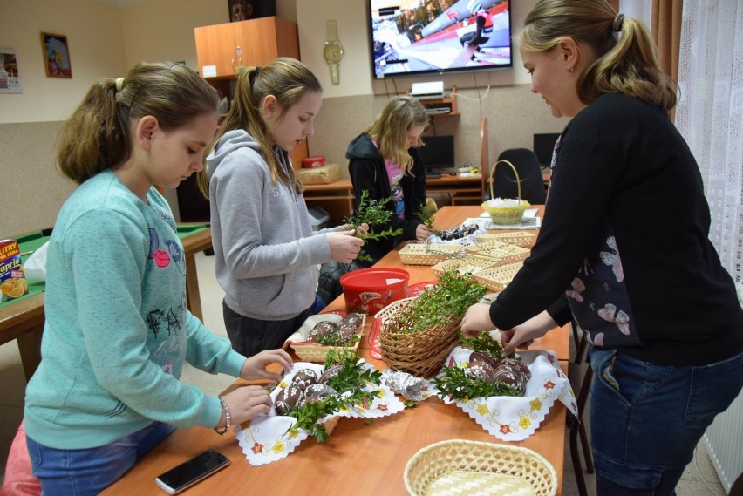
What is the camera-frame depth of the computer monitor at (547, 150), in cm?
575.0
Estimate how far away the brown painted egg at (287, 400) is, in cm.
121.5
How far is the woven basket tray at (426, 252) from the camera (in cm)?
244.3
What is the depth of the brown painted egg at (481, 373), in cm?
125.3
